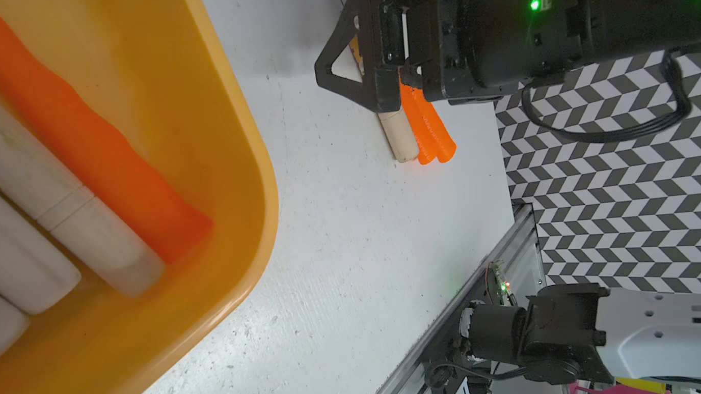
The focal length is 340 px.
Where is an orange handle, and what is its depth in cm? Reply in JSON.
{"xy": [82, 139], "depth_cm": 14.4}
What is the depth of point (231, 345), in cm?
22.4
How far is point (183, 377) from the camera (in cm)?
20.1
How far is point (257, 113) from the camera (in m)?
0.24
